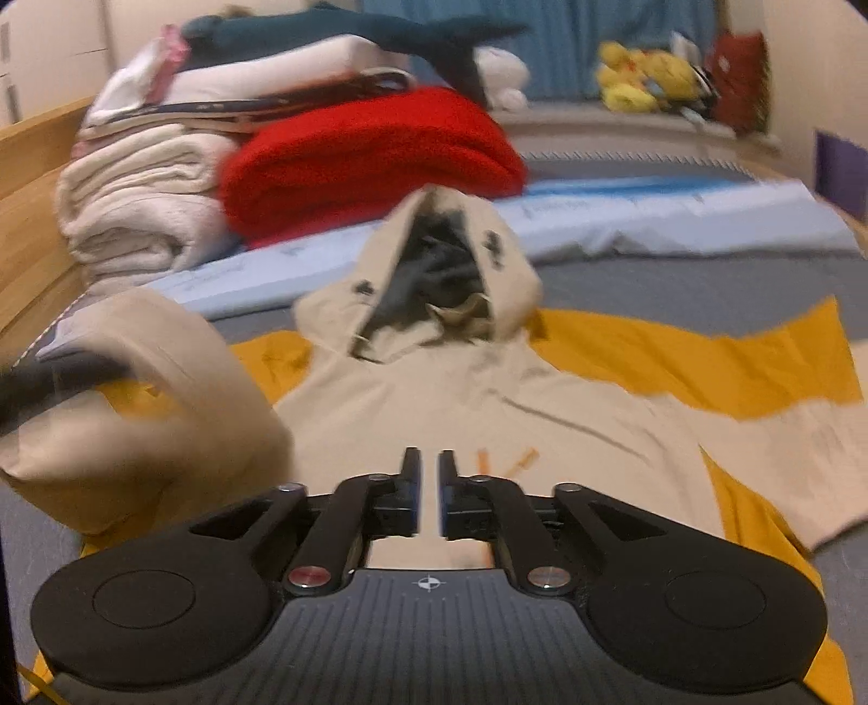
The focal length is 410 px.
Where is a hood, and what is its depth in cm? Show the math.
Position in the image: (444, 270)
Edge pixels: (364, 358), (505, 223)
Span in pixels = sqrt((505 - 364)**2 + (358 - 223)**2) = 195 px
Physical span ~ 20.3 cm
Distance from the camera = focal length * physical span / span in pixels = 410 * 20.3 / 195 = 42.7 cm
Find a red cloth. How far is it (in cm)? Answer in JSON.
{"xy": [320, 170], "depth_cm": 63.3}
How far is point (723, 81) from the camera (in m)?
0.815
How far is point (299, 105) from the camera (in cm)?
66.2
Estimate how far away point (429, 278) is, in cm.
41.5
